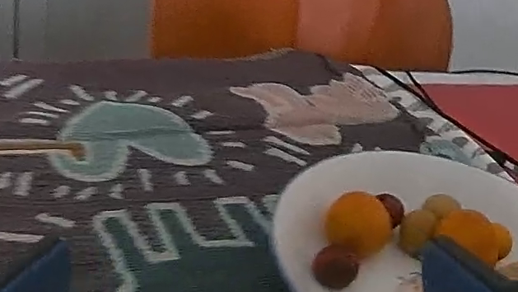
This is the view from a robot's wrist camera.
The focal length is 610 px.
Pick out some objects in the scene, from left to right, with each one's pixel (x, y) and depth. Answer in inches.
- dark red fruit: [335, 267]; 12.4 in
- orange fruit: [359, 222]; 13.2 in
- orange fruit: [472, 231]; 13.0 in

